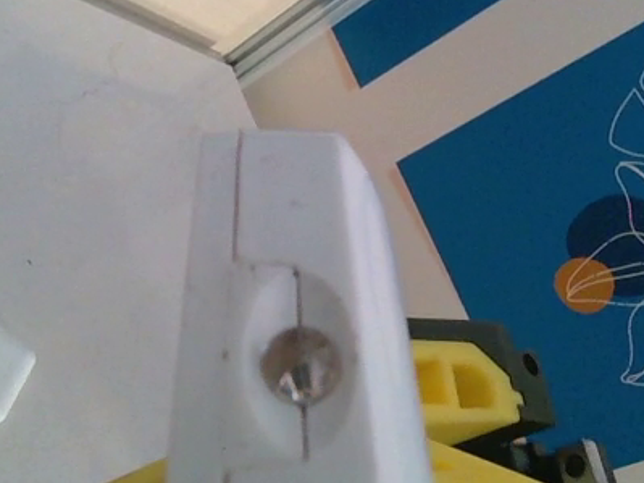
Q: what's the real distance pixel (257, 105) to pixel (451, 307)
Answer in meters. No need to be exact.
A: ~0.39 m
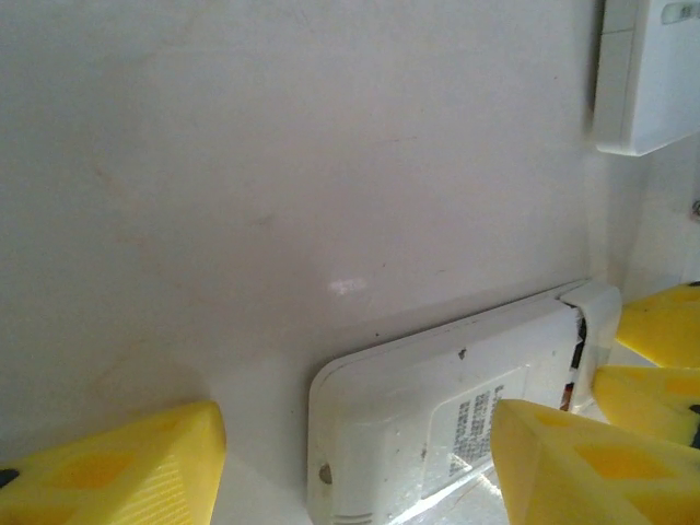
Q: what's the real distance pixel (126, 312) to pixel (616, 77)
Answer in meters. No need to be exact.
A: ~0.14 m
